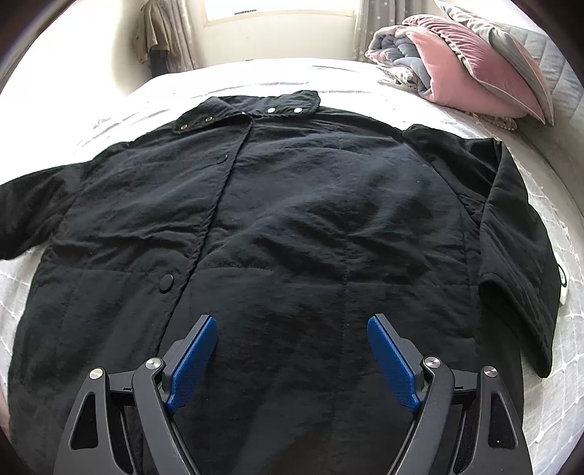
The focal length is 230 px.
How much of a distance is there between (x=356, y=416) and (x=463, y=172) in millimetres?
288

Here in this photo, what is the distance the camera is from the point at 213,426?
0.101 metres

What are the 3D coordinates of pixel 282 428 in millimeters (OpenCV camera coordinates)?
(-6, 99, 100)

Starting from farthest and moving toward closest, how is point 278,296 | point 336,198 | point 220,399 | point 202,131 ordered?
point 202,131, point 336,198, point 278,296, point 220,399

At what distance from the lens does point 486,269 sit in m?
0.125

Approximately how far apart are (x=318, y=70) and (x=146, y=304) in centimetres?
95.2

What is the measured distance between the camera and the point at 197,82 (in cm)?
65.1

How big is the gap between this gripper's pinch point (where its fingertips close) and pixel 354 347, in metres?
0.046

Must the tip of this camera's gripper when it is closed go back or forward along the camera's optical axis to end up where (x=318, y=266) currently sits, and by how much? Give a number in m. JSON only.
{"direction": "forward", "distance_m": 0.033}

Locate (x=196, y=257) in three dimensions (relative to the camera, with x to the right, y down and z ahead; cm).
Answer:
(-8.1, 0.2, 17.6)

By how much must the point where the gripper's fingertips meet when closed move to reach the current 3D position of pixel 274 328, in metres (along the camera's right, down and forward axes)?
(-0.013, 0.011, 0.009)

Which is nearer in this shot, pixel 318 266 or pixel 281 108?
pixel 318 266

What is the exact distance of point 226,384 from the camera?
0.384 ft

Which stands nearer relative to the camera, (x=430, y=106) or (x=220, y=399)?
(x=220, y=399)

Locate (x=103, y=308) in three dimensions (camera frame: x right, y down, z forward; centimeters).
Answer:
(-17.3, 5.0, 14.6)

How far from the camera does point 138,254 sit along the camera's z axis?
0.180 meters

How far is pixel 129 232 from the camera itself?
0.639 feet

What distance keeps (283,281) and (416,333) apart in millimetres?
102

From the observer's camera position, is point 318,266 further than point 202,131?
No

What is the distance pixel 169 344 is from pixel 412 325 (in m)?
0.170

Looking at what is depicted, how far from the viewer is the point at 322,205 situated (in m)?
0.187

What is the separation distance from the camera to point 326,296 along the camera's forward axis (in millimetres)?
151

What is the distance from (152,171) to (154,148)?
8.1cm

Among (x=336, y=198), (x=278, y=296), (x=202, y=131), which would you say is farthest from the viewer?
(x=202, y=131)

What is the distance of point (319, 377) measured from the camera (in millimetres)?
123

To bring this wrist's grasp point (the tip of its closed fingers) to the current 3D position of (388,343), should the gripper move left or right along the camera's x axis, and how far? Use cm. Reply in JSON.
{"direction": "right", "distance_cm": 4.2}

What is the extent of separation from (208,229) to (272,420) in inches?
6.38
